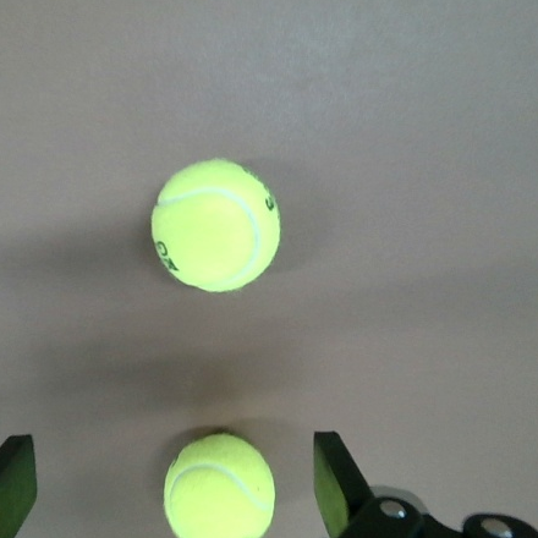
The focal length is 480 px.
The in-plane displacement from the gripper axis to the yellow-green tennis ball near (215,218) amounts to 1.6 cm to the right and 7.7 cm up.
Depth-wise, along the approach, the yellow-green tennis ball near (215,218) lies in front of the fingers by 6.9 cm.
